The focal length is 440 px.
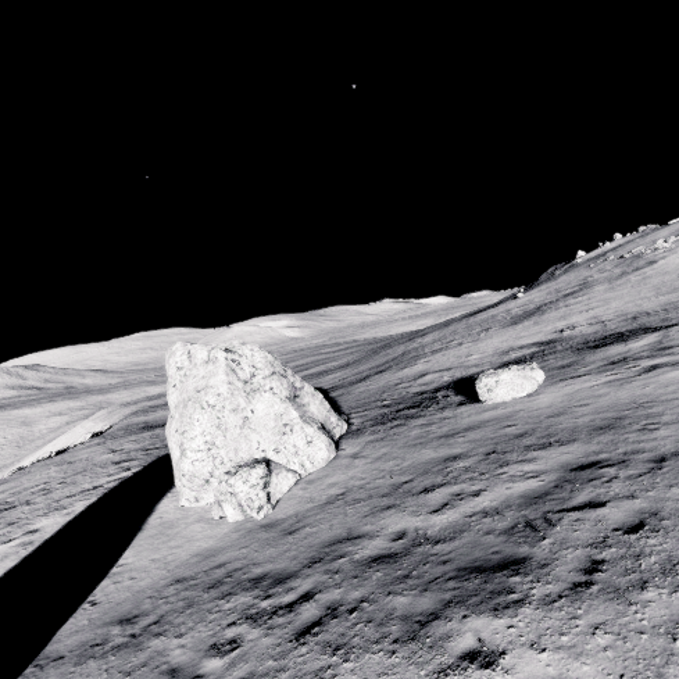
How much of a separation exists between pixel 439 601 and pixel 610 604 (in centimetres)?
244

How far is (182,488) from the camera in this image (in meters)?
15.1

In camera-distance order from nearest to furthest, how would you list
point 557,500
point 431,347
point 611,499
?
point 611,499, point 557,500, point 431,347

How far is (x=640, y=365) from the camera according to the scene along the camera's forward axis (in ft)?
54.4

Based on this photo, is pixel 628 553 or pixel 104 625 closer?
pixel 628 553

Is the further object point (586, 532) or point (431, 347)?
point (431, 347)

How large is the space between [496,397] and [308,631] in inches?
477

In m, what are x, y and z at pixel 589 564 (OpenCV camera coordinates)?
(3.88, 3.50, 6.67)

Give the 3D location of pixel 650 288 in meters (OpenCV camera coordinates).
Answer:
(24.24, -3.92, 33.69)

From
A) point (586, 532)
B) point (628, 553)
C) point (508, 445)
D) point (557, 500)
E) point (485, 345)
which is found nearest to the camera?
point (628, 553)

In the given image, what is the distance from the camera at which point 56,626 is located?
39.1ft

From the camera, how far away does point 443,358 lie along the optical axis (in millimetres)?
32748

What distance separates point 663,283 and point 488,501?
33143mm

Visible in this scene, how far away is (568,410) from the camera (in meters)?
14.1

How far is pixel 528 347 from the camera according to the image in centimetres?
2679

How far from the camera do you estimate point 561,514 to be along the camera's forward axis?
8254mm

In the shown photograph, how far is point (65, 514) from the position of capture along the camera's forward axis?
23.5 m

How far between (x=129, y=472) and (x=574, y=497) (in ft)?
87.1

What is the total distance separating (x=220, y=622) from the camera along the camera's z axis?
30.0 feet

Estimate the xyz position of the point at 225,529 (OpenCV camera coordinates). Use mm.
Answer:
(-3668, 6206, 14457)

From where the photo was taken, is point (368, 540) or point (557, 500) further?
point (368, 540)

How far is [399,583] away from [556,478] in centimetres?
454

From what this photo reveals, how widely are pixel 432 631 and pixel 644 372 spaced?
45.0 ft
